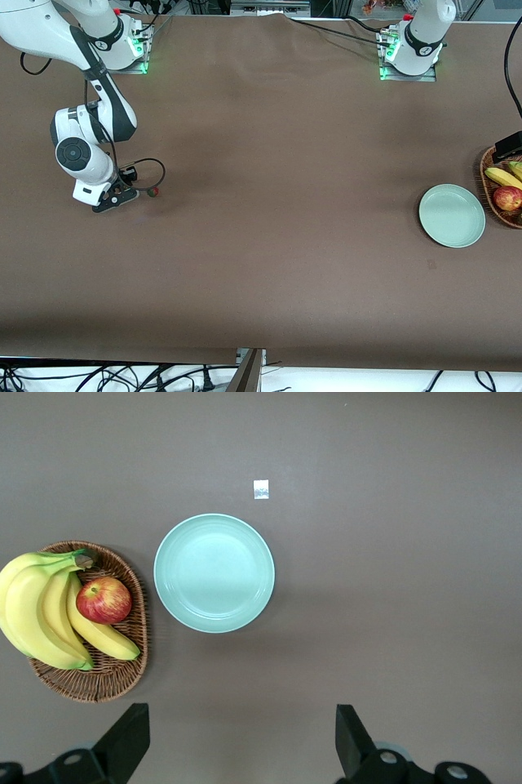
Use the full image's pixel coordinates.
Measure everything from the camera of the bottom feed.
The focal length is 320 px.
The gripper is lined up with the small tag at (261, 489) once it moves 0.6 cm to the right and 19.8 cm up.
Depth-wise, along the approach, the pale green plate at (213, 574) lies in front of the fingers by 37.9 cm.
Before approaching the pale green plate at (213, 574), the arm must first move 7.4 cm to the left and 5.8 cm up.
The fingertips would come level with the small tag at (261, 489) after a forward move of 37.3 cm.
